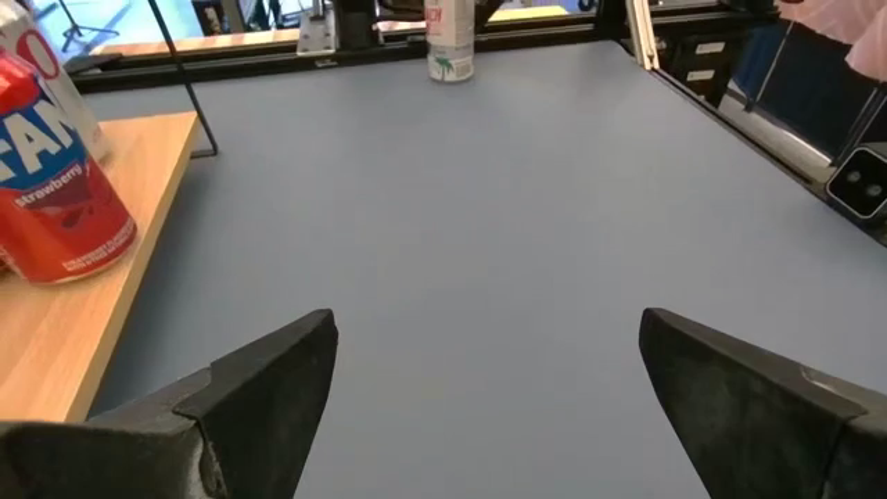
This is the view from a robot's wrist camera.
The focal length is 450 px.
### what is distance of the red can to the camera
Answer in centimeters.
23.2 cm

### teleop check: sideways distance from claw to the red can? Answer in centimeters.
left: 21.5 cm

